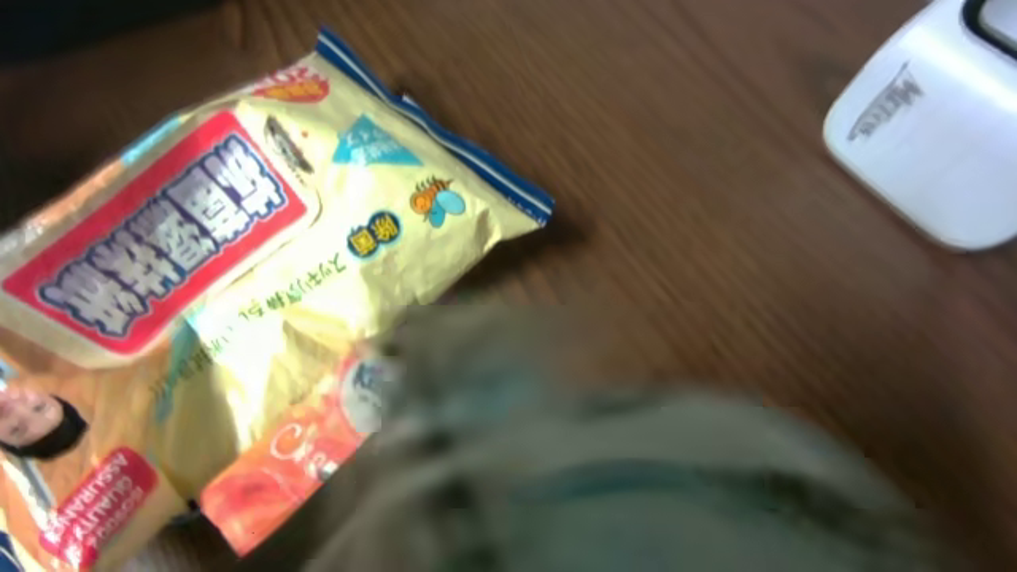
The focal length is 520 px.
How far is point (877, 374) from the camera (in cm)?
20.2
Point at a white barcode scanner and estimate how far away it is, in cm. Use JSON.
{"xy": [939, 135], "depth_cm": 19.7}
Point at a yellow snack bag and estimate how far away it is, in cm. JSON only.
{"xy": [239, 272], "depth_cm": 17.7}
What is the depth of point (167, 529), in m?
0.179
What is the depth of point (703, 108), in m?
0.265
